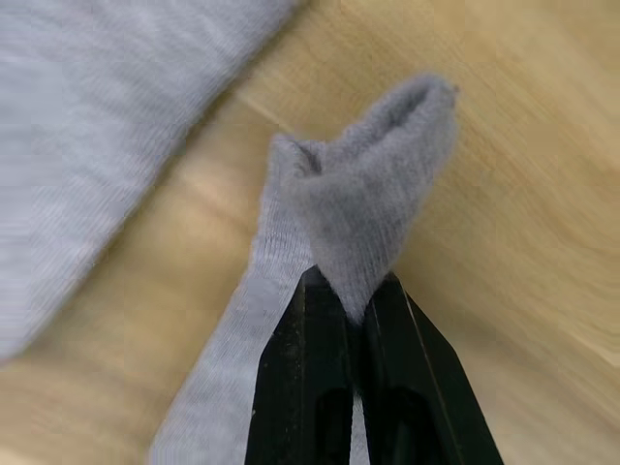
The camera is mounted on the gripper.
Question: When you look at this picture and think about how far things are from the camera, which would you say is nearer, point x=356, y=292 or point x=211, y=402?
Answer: point x=356, y=292

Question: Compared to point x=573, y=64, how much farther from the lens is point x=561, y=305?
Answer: around 2.2 cm

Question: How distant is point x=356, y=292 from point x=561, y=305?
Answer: around 11.0 cm

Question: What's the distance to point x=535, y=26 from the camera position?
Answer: around 11.1 cm

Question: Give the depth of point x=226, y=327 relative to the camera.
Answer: around 11.5 cm

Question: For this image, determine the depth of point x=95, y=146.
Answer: around 10.0 cm

